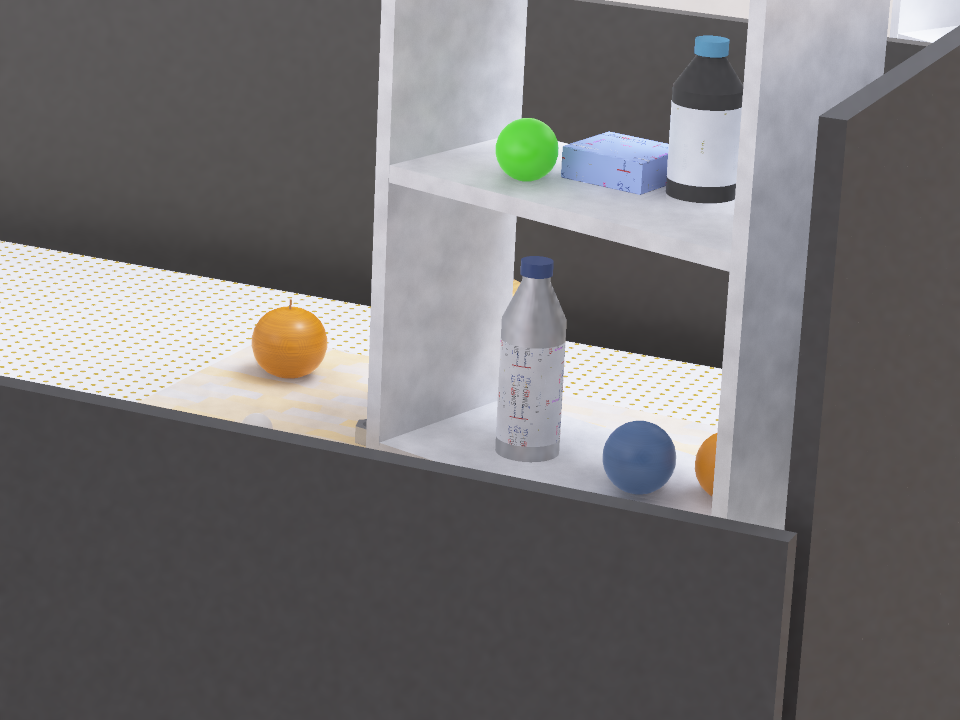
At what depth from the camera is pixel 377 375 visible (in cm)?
273.7

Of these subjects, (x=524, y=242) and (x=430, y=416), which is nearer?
(x=430, y=416)

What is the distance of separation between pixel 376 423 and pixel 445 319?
0.123 metres

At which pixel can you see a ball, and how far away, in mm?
(527,149), 2604 mm

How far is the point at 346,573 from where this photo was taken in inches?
85.36

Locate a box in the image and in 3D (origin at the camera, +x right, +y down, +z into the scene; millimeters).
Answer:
(617, 162), at (122, -176, 2617)

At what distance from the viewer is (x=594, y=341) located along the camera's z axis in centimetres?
320.0

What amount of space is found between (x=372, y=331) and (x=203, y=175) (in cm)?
67.8

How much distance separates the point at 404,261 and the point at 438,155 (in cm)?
10.3

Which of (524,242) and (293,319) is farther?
(524,242)

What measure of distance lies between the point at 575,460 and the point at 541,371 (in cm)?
9.6

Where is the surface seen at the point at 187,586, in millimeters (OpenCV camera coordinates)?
(-222, 172, 2230)

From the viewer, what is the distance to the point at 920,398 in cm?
230.0

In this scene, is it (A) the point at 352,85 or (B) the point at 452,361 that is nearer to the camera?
(B) the point at 452,361

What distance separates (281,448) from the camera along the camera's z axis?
2.162 metres

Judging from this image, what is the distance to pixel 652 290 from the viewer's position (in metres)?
3.155

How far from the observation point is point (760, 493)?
2543mm

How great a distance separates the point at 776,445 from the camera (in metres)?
2.545

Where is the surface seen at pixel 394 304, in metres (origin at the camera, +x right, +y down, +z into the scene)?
(-0.079, -0.051, 2.724)
